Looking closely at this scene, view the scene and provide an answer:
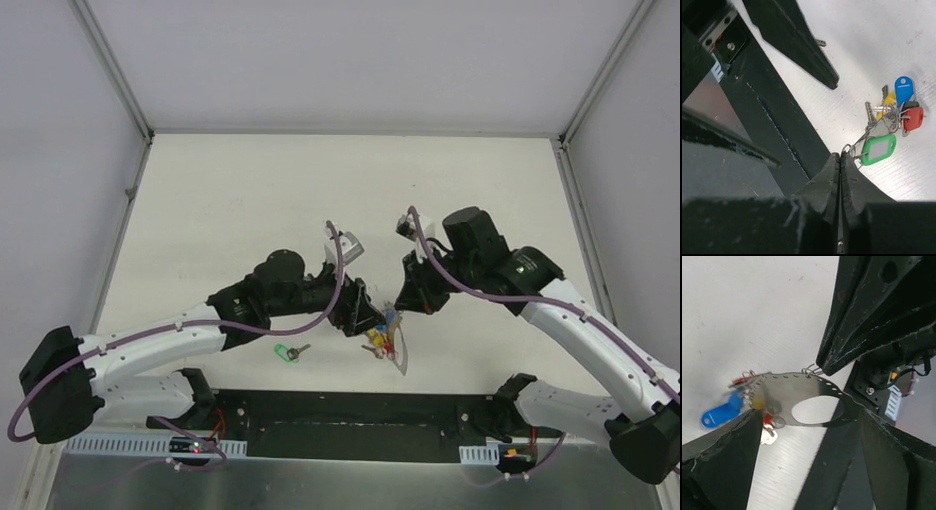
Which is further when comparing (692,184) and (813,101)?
(692,184)

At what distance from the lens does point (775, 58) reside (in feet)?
1.319

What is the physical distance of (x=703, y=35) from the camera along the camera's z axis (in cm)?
16.0

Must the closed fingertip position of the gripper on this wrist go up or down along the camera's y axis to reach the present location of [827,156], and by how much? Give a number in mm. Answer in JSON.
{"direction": "down", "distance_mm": 28}

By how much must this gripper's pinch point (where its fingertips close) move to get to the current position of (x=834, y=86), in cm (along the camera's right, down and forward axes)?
(-0.3, -4.8, 1.4)

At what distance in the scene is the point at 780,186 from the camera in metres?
0.424

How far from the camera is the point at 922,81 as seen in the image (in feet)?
0.908

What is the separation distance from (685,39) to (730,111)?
347 millimetres

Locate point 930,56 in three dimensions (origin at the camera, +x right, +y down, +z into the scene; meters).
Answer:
(0.153, -0.089, 0.268)

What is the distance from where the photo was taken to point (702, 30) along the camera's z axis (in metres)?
0.160

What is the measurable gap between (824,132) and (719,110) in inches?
9.61

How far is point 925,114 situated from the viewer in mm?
278

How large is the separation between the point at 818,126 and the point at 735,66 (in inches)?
8.25

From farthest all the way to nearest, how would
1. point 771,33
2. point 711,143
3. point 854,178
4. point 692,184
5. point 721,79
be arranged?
point 692,184 > point 721,79 > point 771,33 > point 711,143 > point 854,178

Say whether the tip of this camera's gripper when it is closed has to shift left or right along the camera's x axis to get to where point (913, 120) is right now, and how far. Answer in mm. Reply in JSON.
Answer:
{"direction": "right", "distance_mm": 101}

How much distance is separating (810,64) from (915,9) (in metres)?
0.210

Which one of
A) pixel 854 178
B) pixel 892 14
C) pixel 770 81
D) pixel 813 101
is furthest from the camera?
pixel 770 81

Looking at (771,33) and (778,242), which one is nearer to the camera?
(778,242)

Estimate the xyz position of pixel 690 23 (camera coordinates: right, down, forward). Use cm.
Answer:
(-7.5, -6.6, 15.8)

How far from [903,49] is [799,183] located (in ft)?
0.882

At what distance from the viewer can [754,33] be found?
1.389ft

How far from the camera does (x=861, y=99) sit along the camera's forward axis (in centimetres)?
32.4

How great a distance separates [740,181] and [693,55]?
370mm

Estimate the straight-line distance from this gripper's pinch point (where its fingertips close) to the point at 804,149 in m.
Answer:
0.244

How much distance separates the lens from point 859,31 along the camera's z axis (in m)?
0.317

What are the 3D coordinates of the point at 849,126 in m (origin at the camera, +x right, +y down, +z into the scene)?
(0.061, 0.000, 0.339)

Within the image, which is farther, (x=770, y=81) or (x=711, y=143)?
(x=770, y=81)
